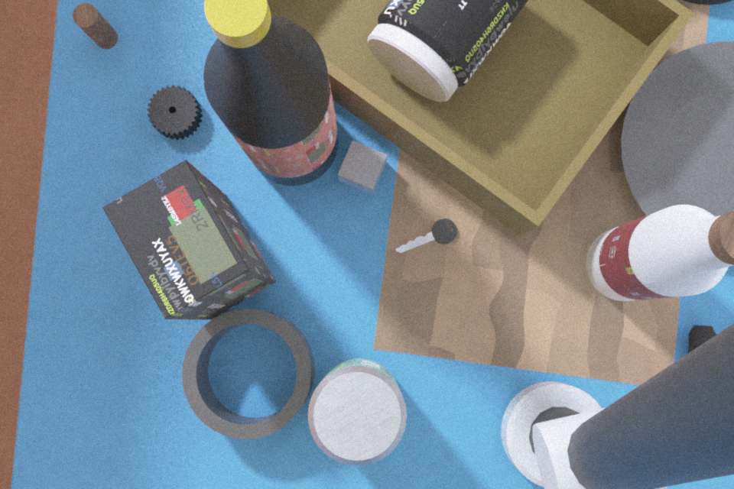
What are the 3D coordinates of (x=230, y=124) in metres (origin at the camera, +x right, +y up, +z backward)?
(-0.083, 0.073, -0.515)

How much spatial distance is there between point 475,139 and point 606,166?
11.0 centimetres

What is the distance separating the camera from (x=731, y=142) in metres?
0.698

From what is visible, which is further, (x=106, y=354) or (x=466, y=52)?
(x=106, y=354)

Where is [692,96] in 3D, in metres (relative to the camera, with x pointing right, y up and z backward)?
(0.268, 0.122, -0.701)

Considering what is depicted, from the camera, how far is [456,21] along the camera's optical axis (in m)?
0.623

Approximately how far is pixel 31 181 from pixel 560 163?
0.651 metres

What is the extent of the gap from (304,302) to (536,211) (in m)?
0.202

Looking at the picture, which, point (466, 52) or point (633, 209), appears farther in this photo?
point (633, 209)

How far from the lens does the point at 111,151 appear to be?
27.72 inches

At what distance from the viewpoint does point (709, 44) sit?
0.689 meters

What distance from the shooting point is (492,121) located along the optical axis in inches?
27.62

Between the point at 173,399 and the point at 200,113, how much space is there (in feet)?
0.769

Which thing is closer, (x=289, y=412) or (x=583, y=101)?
(x=289, y=412)

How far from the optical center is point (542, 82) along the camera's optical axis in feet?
2.311

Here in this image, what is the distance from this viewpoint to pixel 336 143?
681mm

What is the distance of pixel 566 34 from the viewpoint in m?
0.708

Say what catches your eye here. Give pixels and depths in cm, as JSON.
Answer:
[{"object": "jar", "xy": [439, 40], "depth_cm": 62.1}]
